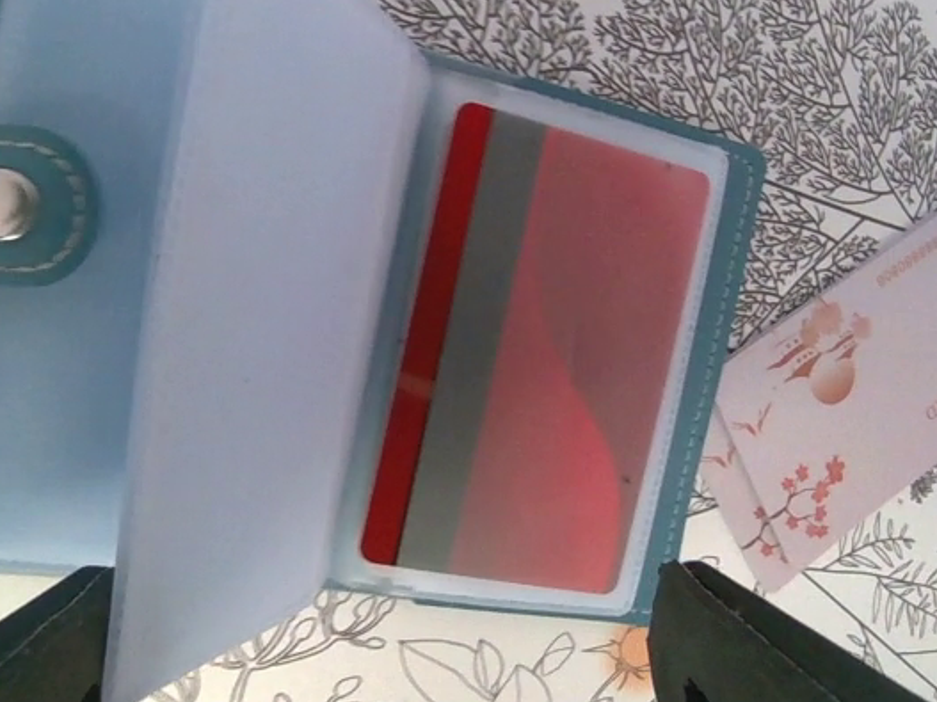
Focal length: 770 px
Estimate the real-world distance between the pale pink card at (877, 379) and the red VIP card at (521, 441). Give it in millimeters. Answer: It's about 95 millimeters.
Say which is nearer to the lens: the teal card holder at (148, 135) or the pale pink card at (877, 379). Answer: The teal card holder, by the look of it.
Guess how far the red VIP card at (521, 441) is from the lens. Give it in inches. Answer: That's 5.8 inches.
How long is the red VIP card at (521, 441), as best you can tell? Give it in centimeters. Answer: About 8.8 centimeters, I think.
